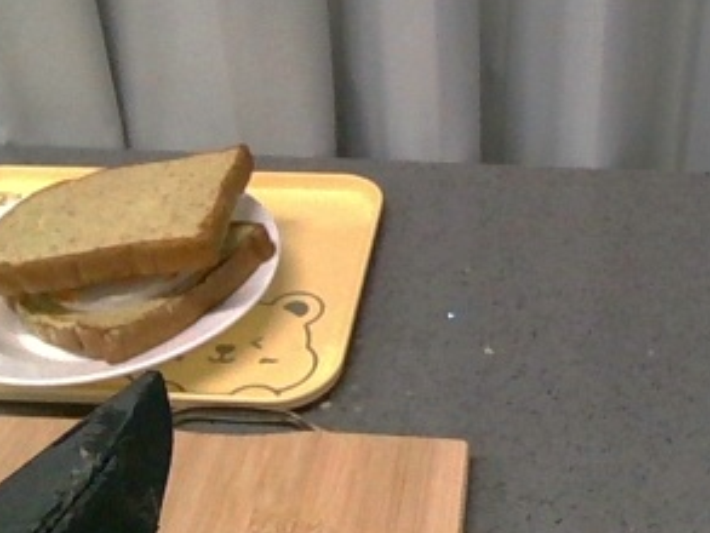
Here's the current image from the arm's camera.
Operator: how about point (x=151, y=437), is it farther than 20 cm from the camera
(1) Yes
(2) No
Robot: 2
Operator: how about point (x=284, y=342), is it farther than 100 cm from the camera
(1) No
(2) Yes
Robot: 1
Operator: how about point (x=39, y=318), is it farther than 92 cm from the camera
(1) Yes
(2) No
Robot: 2
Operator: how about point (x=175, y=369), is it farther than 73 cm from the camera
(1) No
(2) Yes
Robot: 1
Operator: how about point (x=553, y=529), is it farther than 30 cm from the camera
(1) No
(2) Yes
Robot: 2
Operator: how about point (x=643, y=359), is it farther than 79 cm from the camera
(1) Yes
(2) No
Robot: 2
